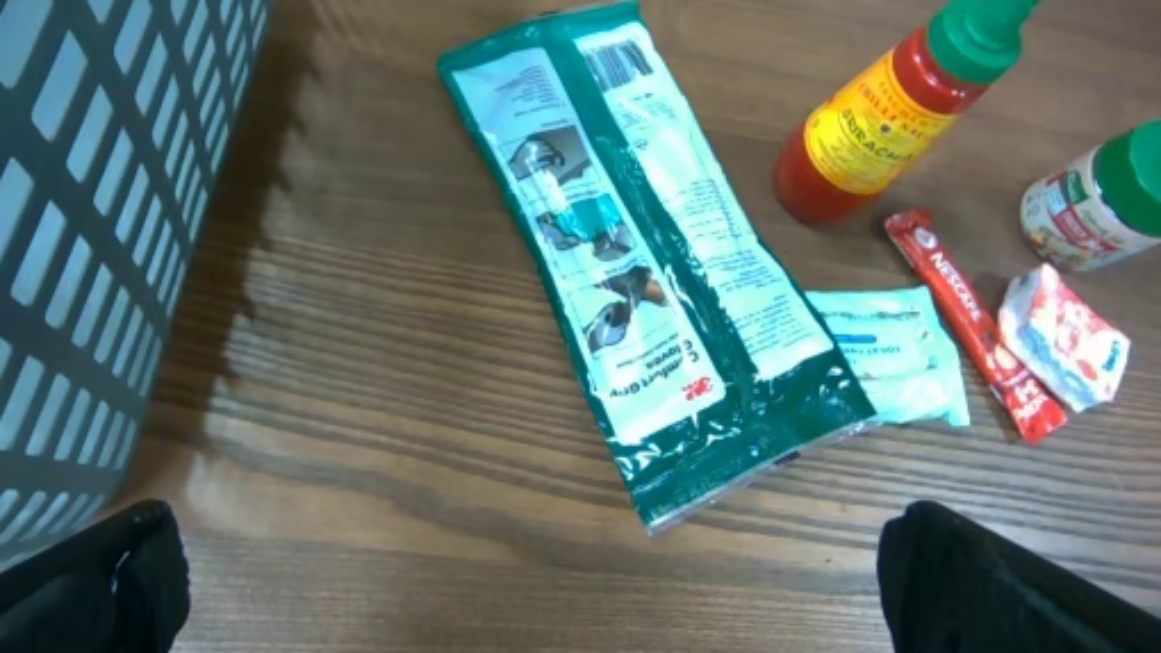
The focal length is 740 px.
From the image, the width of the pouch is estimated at 4.7 inches.
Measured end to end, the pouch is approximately 11.6 inches.
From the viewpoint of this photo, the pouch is 15.9 inches away.
